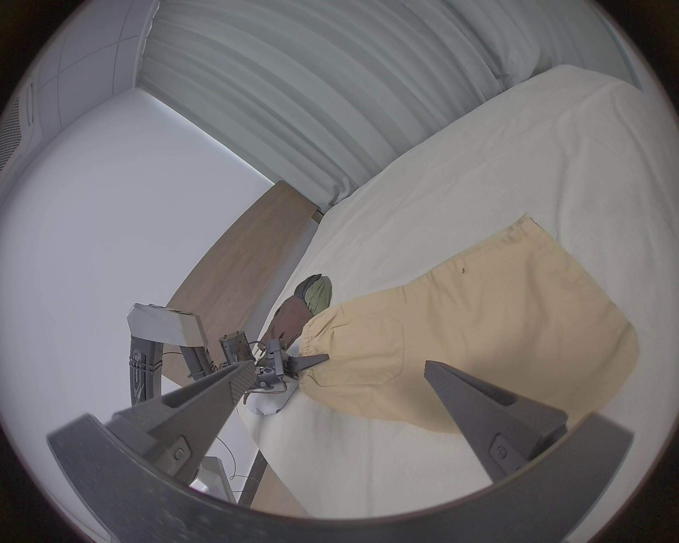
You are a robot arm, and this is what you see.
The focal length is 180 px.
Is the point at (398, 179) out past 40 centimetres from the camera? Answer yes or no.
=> Yes.
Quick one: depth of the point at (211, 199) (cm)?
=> 103.8 centimetres.
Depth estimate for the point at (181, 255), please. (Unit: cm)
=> 84.6 centimetres.
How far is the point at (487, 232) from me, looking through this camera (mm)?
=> 264 millimetres.
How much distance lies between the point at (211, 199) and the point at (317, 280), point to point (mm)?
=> 1016 millimetres.
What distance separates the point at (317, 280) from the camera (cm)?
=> 65.5 centimetres.
